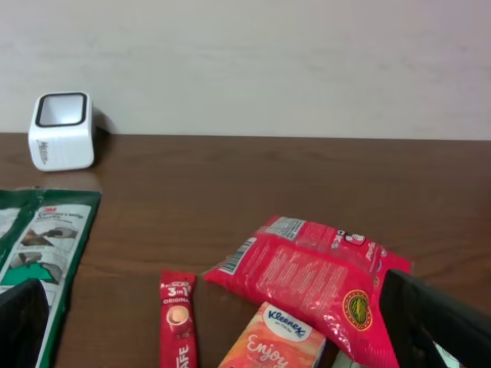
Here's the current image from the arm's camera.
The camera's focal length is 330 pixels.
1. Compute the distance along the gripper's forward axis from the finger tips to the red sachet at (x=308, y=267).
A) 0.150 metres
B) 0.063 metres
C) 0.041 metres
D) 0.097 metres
A
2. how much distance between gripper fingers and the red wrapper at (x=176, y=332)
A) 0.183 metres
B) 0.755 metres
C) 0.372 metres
A
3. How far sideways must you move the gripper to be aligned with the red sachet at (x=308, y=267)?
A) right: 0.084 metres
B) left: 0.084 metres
A
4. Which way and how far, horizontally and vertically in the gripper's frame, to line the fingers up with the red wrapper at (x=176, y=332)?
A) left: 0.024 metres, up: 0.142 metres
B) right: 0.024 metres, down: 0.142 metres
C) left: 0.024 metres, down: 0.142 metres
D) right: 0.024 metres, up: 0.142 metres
C
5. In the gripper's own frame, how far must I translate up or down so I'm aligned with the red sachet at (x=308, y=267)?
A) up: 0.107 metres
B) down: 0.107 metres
B
